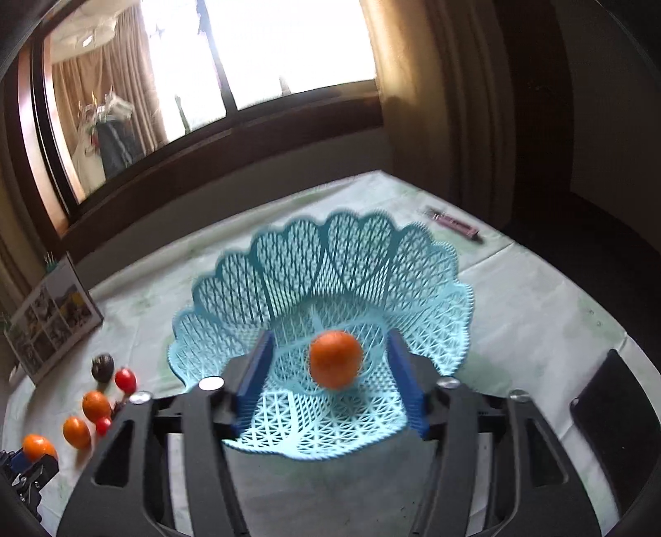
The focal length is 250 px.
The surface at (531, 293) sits 7 in from the camera.
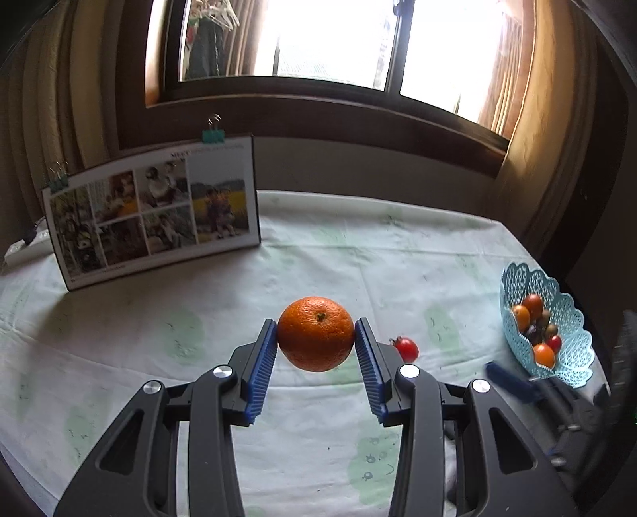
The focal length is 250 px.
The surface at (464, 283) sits 12 in from the camera.
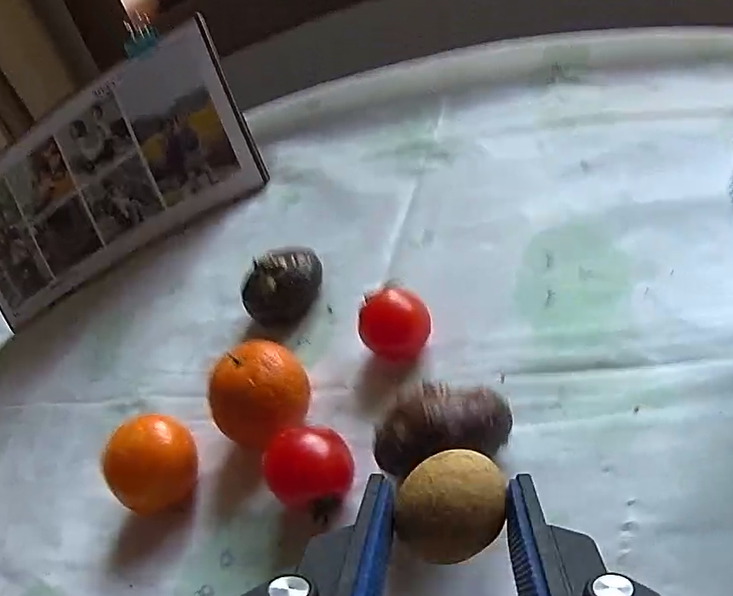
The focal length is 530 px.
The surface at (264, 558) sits 6 in from the camera.
